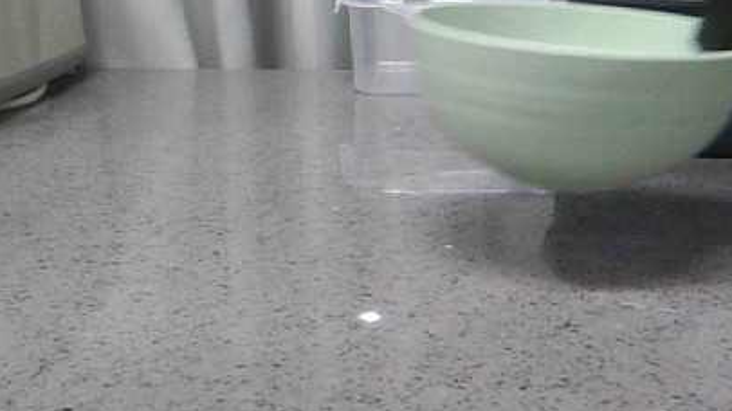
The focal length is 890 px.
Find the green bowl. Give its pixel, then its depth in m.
(603, 98), 0.284 m
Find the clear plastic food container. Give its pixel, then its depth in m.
(375, 4), 0.616 m
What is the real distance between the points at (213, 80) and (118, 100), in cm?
9.7
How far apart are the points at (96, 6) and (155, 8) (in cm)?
4.8
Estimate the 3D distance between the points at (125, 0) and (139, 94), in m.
0.08
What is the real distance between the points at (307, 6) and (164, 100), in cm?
14.5
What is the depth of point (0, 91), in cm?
55.8
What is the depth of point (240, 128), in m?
0.78
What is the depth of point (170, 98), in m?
0.76
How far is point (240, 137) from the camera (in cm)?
78.0
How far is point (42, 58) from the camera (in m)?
0.61
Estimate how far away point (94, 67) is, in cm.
74.8
